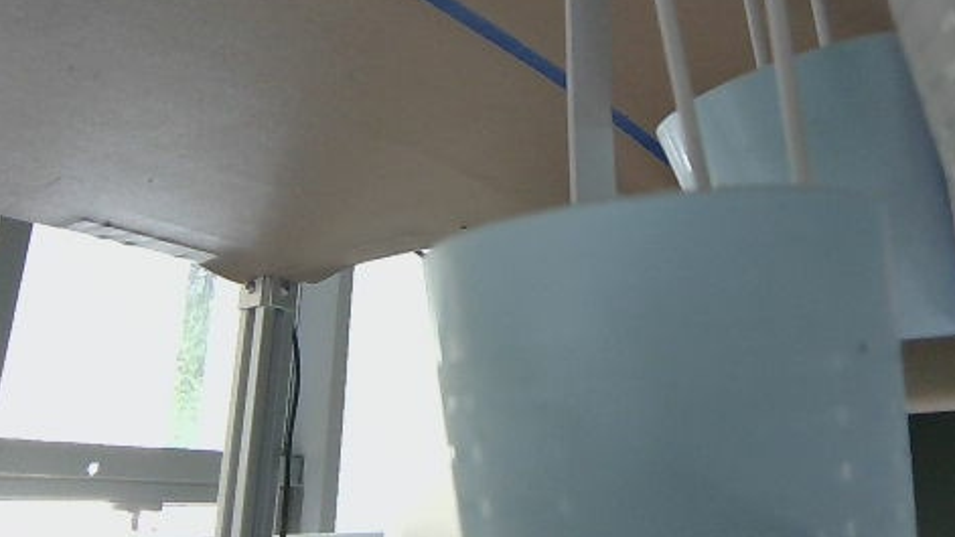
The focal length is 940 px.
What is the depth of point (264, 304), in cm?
71.5
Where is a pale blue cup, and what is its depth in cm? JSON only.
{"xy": [674, 388], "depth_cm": 9.8}
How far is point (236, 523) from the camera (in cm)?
65.4
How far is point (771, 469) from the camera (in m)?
0.099
